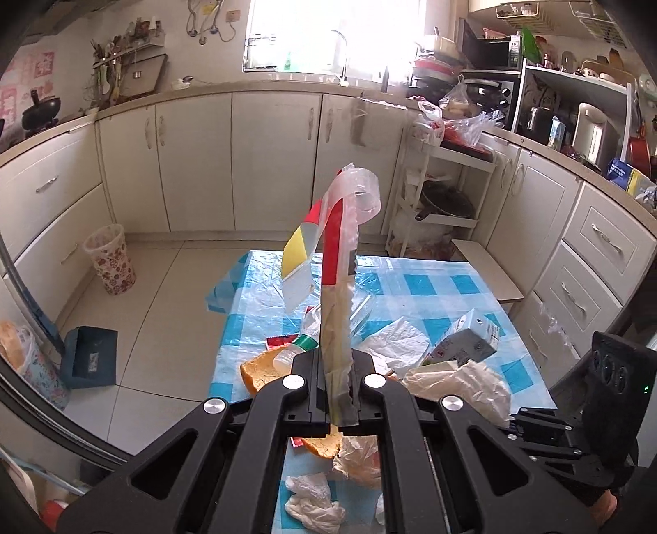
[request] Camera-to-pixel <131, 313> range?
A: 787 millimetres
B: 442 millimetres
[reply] A: 787 millimetres
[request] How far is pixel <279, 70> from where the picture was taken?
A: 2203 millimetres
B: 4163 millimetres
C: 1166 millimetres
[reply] C: 1166 millimetres
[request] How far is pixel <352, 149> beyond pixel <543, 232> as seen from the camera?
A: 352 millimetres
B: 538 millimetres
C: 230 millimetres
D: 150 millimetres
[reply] A: 352 millimetres
